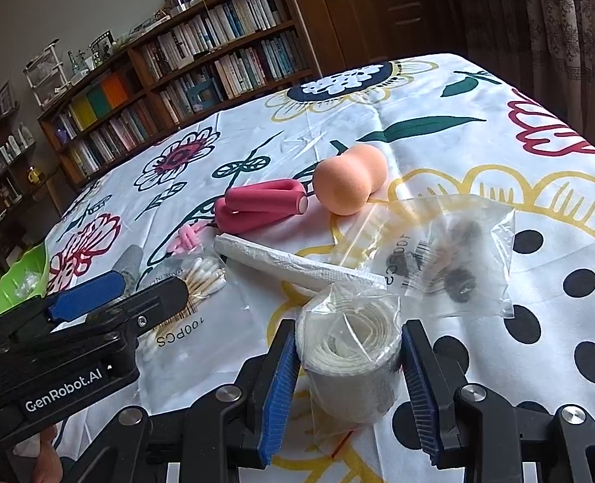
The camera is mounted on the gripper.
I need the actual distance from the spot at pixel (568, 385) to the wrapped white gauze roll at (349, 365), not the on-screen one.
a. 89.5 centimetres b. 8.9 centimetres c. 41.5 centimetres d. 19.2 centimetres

b

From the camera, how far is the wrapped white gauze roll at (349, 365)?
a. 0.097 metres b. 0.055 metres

a

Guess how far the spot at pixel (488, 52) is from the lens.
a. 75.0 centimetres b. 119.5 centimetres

b

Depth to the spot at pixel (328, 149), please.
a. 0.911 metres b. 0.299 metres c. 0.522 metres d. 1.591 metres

b

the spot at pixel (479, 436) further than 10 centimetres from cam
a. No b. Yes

a

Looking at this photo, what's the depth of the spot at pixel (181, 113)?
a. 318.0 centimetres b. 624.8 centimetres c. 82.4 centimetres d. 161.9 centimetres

d

